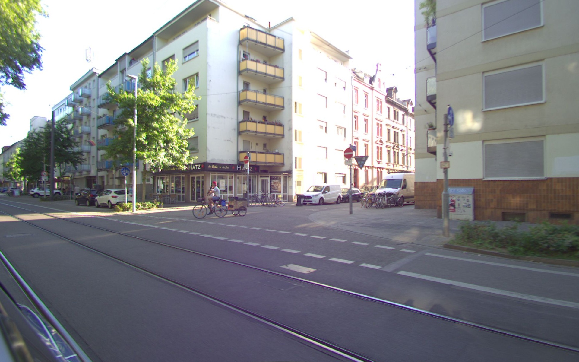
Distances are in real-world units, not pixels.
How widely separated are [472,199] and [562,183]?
279cm

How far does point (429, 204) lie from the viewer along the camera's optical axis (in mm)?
19163

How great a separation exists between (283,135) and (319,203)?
8367 millimetres

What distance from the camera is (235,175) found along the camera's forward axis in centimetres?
2743

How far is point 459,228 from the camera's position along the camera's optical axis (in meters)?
9.75

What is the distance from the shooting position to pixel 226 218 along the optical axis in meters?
14.2

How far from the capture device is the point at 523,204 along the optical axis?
37.1ft

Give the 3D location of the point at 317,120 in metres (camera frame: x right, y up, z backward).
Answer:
(3.47, 6.17, -32.36)

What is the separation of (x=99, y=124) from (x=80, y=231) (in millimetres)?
34753

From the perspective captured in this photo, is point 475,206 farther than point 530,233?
Yes

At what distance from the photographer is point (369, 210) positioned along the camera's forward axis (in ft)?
59.0

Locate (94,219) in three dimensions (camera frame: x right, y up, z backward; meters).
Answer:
(-9.36, -1.87, -14.78)

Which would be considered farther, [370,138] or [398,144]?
[398,144]

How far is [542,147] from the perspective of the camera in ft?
36.2

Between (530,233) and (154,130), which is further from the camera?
(154,130)

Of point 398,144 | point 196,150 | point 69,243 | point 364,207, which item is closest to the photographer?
point 69,243

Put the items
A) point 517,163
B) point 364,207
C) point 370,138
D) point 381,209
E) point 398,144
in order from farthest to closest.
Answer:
point 398,144, point 370,138, point 364,207, point 381,209, point 517,163

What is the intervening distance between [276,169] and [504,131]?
2064cm

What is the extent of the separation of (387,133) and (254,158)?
89.6 feet

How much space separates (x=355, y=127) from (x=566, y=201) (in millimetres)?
29526

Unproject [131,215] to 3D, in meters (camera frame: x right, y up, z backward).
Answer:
(-8.81, -1.98, -17.20)

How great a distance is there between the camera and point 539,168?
11112 millimetres

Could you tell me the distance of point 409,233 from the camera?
369 inches
